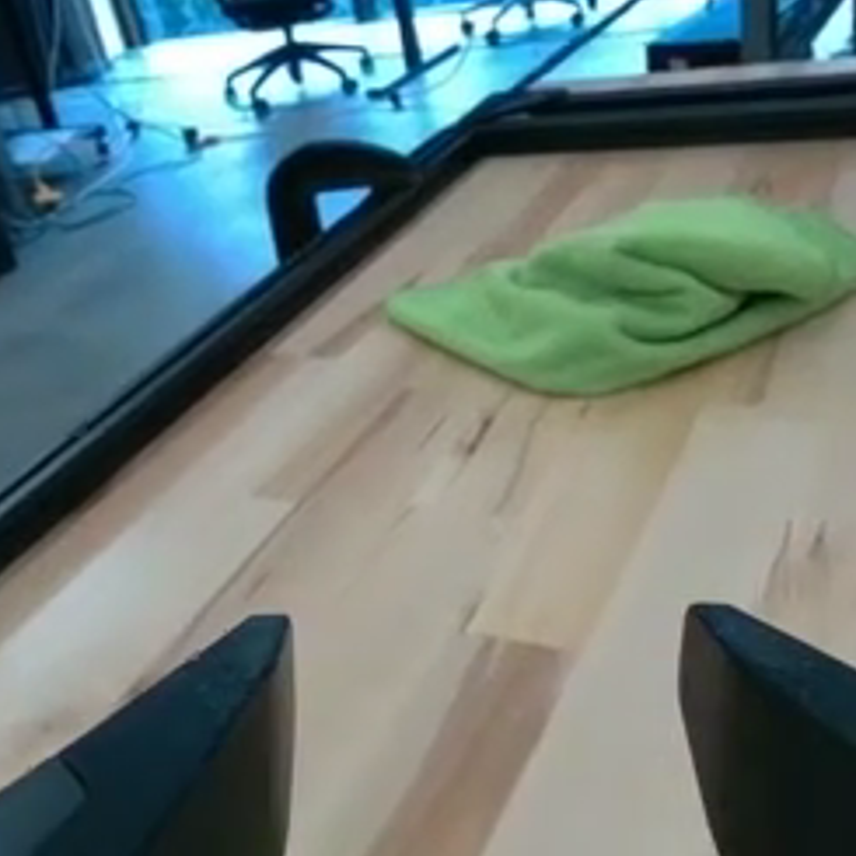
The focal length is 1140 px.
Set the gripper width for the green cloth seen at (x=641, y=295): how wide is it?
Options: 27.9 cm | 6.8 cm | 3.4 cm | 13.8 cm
6.8 cm
